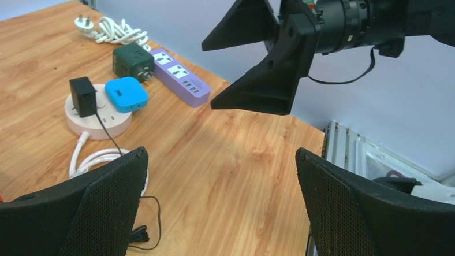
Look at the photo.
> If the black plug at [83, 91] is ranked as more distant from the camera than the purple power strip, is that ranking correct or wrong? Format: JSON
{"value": "wrong"}
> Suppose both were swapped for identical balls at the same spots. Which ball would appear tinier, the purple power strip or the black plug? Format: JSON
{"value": "the purple power strip"}
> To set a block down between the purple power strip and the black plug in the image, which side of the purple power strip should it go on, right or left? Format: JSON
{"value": "left"}
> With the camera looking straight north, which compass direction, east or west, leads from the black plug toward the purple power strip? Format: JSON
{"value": "east"}
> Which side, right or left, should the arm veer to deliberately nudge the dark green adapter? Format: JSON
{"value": "left"}
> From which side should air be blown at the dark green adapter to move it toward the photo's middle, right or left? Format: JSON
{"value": "left"}
